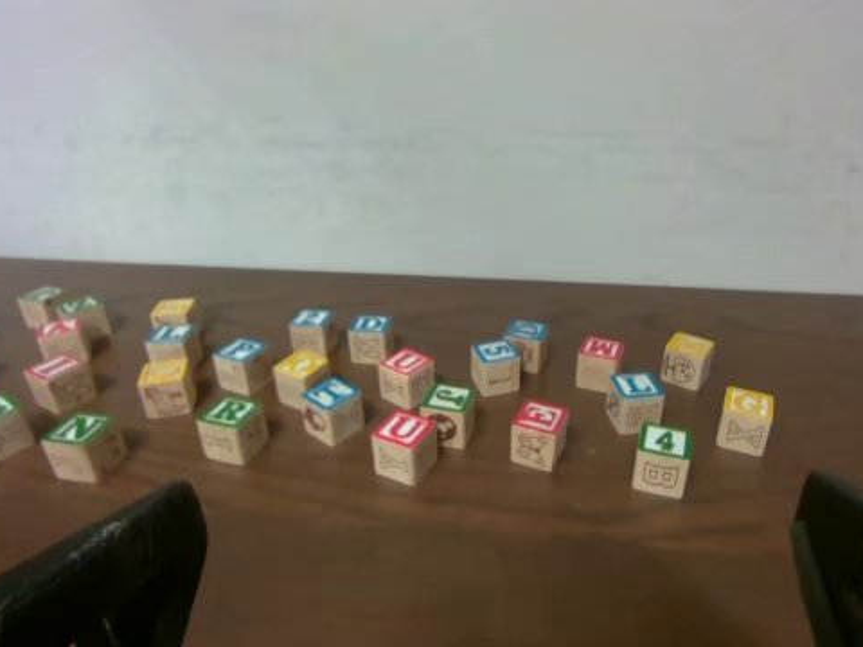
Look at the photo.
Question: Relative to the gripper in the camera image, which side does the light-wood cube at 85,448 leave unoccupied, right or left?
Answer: Right

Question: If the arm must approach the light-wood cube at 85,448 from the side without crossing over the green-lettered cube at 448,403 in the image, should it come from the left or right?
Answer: Left

